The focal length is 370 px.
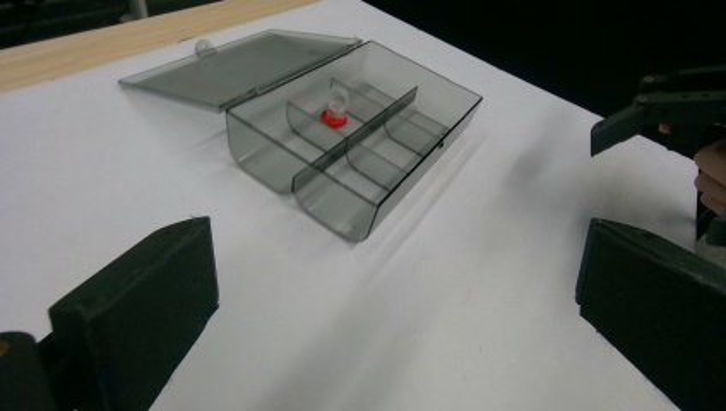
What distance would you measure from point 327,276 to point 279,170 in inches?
3.02

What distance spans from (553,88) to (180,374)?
0.526 meters

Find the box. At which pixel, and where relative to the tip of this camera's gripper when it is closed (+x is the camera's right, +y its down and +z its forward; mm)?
(257,154), offset (-81, -42, 138)

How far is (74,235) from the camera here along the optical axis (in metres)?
0.214

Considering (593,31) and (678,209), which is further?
(593,31)

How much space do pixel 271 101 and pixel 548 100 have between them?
342 mm

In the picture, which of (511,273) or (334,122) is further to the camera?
(334,122)

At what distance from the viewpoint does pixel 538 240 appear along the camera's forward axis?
0.290 metres

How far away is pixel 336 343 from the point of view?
0.675ft

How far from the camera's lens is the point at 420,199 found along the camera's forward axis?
11.52 inches

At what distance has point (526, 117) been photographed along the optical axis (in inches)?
16.19

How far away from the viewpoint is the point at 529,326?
238mm

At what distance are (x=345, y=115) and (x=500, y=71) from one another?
0.831 feet

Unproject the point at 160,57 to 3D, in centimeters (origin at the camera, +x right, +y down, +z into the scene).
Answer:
(-19.0, -13.9, 34.5)

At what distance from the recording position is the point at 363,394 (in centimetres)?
19.1

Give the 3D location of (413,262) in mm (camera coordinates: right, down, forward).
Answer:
(34, 39, 252)

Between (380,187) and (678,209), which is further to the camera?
(678,209)

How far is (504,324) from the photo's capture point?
0.771 ft
